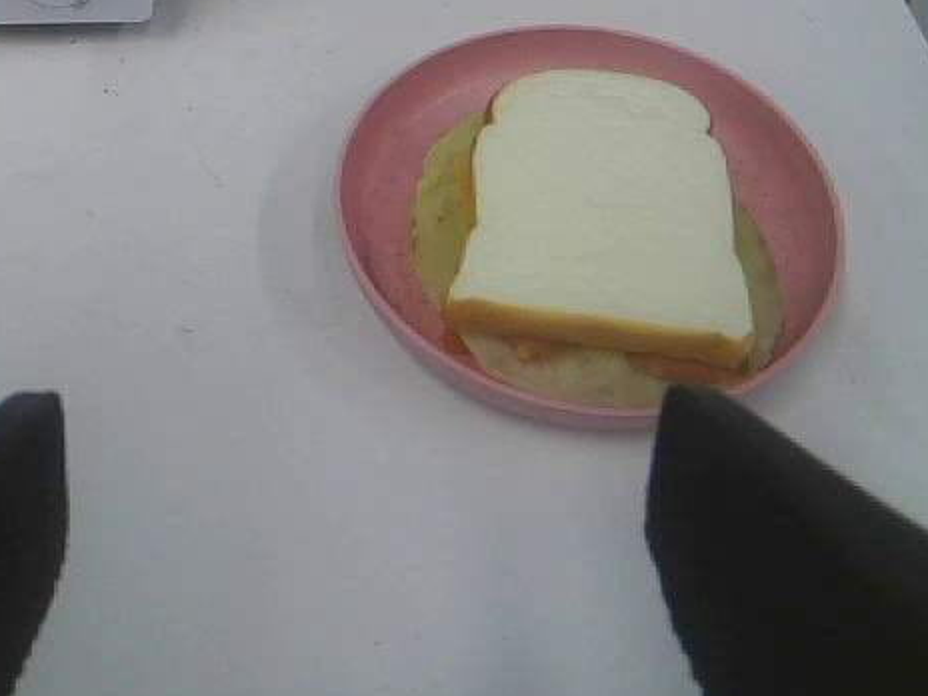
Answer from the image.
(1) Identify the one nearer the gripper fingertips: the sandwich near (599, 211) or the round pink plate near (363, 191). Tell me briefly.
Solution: The answer is the sandwich.
